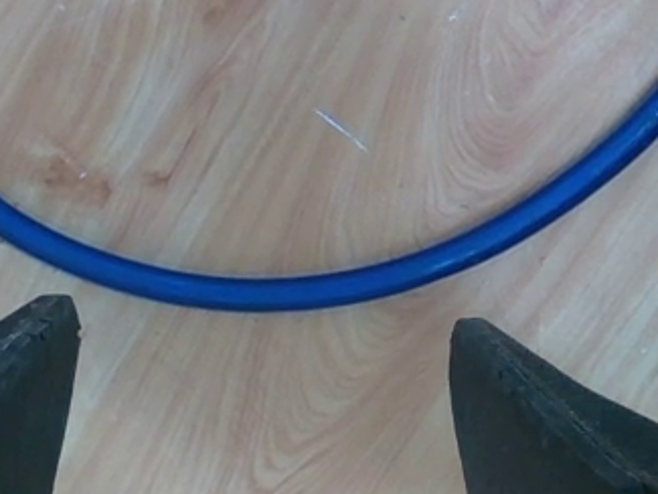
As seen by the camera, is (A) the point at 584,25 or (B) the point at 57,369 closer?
(B) the point at 57,369

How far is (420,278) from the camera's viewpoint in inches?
11.70

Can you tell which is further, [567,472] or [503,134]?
[503,134]

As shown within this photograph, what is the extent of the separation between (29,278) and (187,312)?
2.30 inches

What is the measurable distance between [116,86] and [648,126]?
18.0 centimetres

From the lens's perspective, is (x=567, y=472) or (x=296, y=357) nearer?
(x=567, y=472)

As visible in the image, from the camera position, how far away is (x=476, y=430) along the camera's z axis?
0.13 meters

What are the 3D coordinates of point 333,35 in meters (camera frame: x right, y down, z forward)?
(0.001, -0.073, 0.300)

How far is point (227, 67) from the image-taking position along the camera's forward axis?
301mm

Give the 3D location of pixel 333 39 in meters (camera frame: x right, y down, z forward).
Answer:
(0.001, -0.071, 0.300)

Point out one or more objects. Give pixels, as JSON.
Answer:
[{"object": "blue cable", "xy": [201, 282]}]

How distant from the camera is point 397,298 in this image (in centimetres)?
30.7

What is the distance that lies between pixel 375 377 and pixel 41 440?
191mm

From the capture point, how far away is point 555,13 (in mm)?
299

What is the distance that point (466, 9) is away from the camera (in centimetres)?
29.9

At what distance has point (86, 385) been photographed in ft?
1.02

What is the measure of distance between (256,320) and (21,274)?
0.09 meters

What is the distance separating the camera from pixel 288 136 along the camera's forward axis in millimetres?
303
